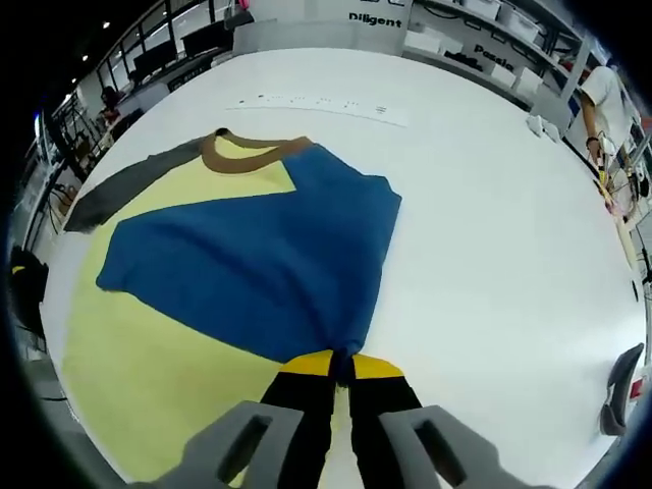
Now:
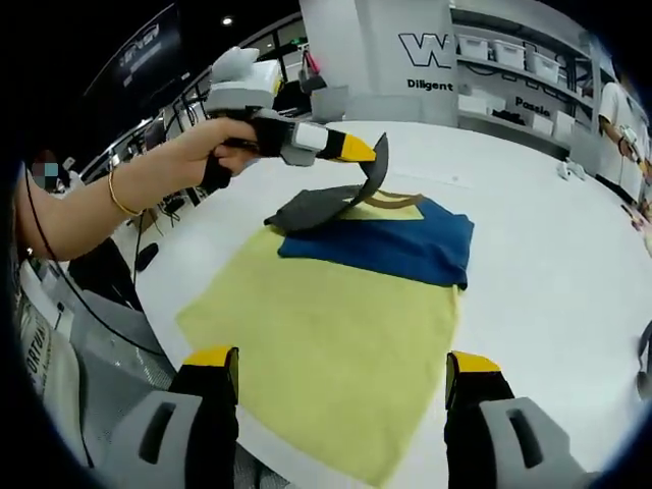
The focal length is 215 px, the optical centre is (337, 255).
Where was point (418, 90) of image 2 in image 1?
[359, 22]
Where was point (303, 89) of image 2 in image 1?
[226, 26]
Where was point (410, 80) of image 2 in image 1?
[352, 14]
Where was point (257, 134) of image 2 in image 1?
out of view
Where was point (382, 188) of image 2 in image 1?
[247, 134]
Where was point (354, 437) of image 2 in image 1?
out of view
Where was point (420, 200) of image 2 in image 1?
[299, 148]
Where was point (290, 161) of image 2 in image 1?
out of view
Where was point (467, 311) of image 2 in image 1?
hidden
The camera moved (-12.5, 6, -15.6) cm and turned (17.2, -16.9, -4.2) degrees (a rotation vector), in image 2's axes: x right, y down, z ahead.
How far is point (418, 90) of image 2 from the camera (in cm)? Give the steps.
In image 1: (359, 22)
Lens distortion: too large to triangulate
Estimated depth ≈ 180.0 cm
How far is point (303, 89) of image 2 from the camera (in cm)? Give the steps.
In image 1: (226, 26)
Lens distortion: too large to triangulate
Estimated depth ≈ 200.2 cm
